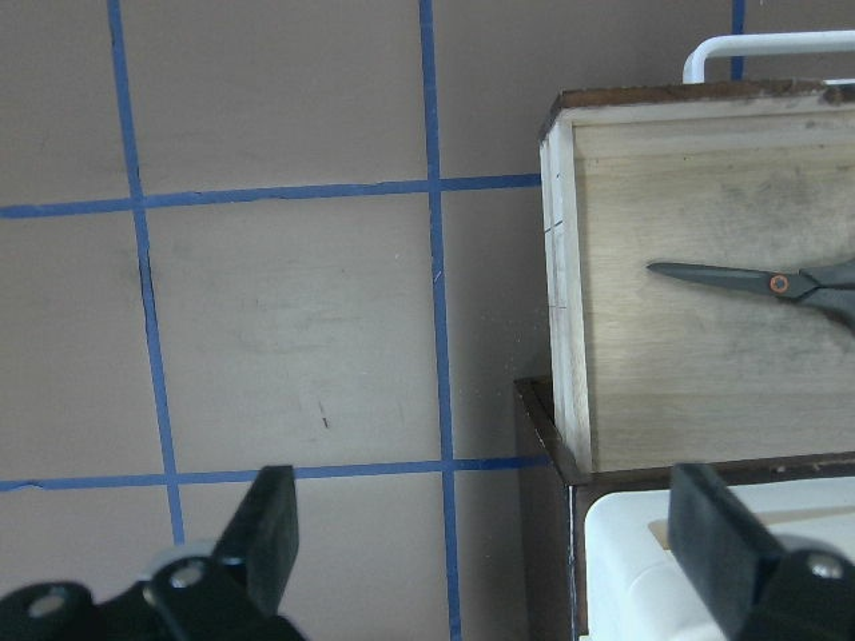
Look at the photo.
For the next grasp on the white bar handle, shift left or shift right? Format: JSON
Answer: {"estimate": "right"}
Quick one: depth of the white bar handle? Give it in m. Format: JSON
Answer: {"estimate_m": 0.354}
Which direction along the image's vertical axis must the gripper shift to point at the white bar handle? Format: JSON
Answer: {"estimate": "up"}
